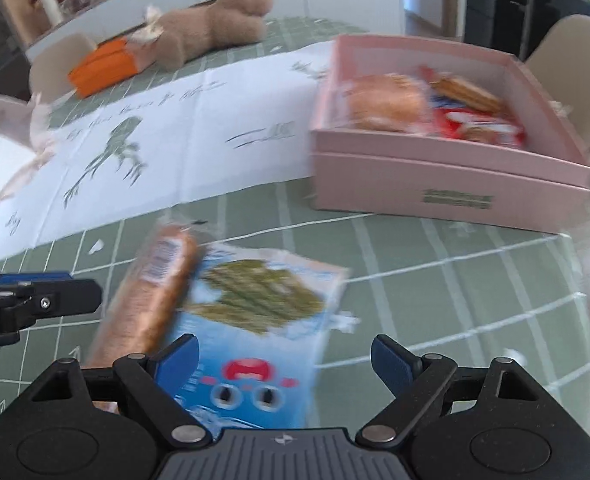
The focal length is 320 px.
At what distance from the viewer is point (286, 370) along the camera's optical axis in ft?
0.508

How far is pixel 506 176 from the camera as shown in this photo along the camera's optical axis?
0.547 feet

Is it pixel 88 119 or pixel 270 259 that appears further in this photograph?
pixel 88 119

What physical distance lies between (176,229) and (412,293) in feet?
0.510

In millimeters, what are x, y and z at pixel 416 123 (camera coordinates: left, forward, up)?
(-88, 212, 85)

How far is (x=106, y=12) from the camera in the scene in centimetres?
91.2

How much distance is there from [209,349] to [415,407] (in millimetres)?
129

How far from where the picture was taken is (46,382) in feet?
0.198

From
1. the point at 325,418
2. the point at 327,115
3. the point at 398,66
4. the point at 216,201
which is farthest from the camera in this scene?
the point at 398,66

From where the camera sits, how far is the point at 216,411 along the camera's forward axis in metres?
0.147

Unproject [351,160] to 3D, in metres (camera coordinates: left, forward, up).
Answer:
(-0.034, 0.189, 0.048)

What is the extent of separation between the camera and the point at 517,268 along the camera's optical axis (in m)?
0.183

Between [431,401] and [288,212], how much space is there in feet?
0.611

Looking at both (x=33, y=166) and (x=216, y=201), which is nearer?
(x=216, y=201)

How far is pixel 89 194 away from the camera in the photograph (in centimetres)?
29.8

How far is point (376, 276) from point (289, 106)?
0.219m

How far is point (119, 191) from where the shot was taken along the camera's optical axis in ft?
0.947

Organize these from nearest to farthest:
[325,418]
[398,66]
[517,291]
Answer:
[325,418]
[517,291]
[398,66]

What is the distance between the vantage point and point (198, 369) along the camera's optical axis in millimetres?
160

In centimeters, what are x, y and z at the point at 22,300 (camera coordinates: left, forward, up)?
(11.3, 9.7, -2.3)

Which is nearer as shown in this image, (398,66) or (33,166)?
(398,66)

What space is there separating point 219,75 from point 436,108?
0.997 feet

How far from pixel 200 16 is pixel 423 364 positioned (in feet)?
1.886
